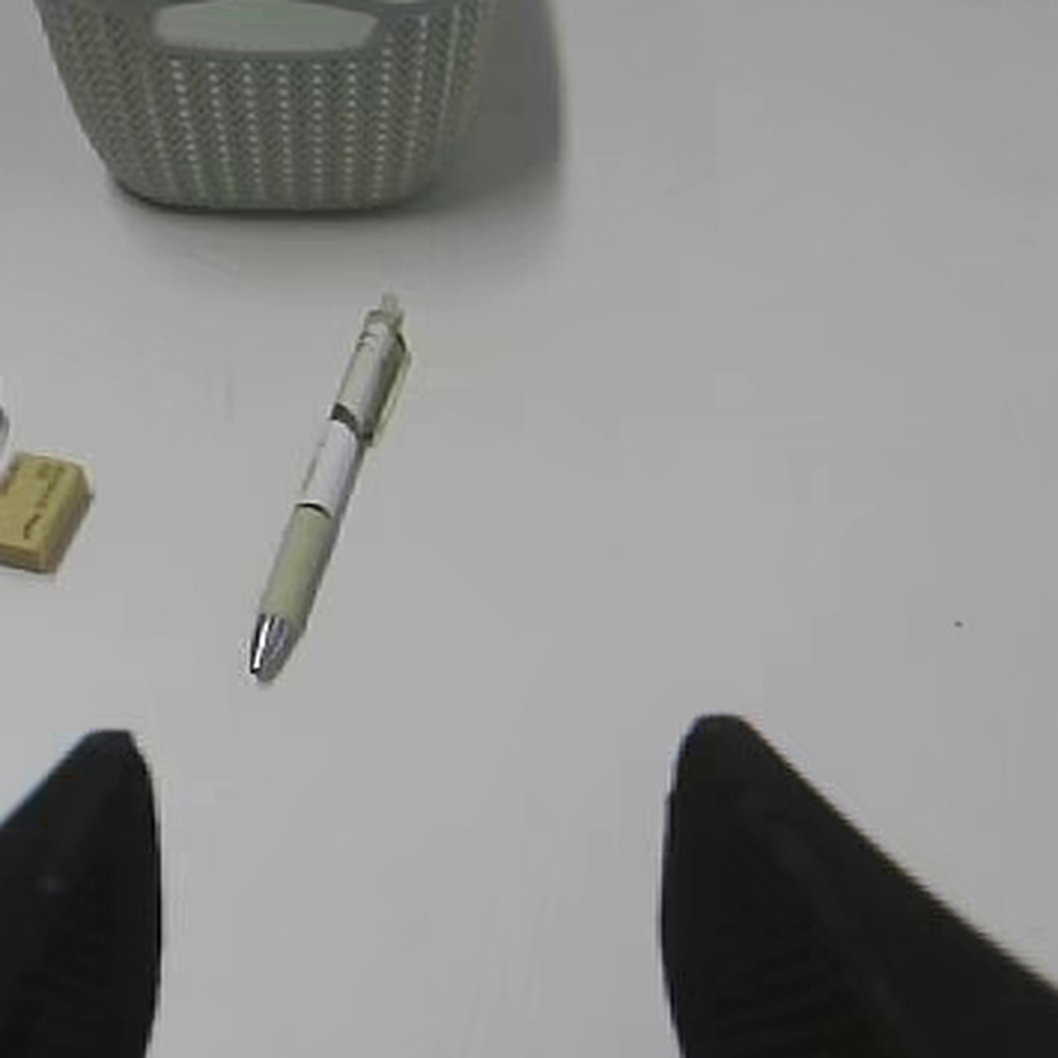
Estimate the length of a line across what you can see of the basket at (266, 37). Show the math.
Actual size ≈ 13.2 cm
Edges: (52, 43), (484, 43)
Size in pixels = 484 - 52 = 432 px
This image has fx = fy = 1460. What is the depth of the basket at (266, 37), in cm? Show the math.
Distance = focal length × actual size / size in pixels = 1460 × 13.2 / 432 = 44.6 cm
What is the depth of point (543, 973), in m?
0.342
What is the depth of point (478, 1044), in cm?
33.1
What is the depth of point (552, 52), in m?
0.557
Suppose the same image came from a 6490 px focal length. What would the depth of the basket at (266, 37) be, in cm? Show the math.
Distance = focal length × actual size / size in pixels = 6490 × 13.2 / 432 = 198.3 cm
